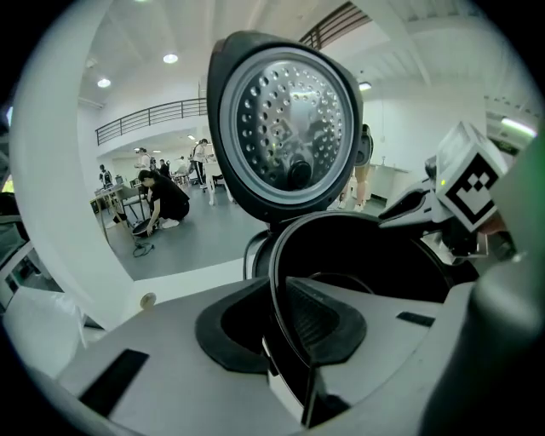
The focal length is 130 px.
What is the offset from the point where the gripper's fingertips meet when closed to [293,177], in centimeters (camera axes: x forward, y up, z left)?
(8.3, 11.3, -2.0)

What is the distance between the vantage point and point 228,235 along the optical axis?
1504mm

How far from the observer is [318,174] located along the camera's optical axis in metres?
0.216

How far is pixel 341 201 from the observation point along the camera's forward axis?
85.26 inches

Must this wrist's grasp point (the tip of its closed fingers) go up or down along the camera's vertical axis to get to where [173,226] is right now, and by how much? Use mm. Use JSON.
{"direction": "down", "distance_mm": 94}

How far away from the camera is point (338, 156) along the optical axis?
8.57 inches

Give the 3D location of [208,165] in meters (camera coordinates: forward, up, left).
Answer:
(2.097, 0.923, 1.232)

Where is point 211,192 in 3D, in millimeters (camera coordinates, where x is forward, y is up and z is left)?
(2286, 444, 1226)

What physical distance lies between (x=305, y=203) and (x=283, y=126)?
0.414 ft

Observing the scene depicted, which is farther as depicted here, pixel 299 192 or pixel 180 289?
pixel 180 289

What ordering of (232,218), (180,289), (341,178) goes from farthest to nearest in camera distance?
(232,218) → (180,289) → (341,178)

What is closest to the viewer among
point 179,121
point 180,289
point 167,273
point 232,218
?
point 180,289

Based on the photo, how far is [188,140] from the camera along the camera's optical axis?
13.167 feet

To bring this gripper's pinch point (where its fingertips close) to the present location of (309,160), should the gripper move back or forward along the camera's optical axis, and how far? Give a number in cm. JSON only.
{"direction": "forward", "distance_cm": 8.6}

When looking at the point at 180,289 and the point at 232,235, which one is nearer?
the point at 180,289

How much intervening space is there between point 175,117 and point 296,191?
6.279 m

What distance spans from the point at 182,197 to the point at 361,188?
274.0 cm

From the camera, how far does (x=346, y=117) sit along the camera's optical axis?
178 mm

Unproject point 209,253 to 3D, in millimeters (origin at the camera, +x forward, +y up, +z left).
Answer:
(1219, -389, 683)

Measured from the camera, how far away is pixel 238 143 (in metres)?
0.134

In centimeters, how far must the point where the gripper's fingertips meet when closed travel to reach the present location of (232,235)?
150.9

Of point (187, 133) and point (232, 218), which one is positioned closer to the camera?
point (232, 218)

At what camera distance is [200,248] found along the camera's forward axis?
1.273 metres

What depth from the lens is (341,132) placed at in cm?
19.4

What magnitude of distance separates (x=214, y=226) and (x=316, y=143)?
1765 mm

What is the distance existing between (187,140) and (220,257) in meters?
5.231

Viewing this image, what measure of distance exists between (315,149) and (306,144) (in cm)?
2.0
